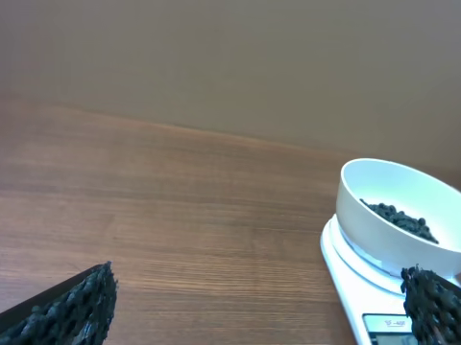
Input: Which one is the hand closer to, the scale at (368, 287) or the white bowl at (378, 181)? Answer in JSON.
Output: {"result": "scale"}
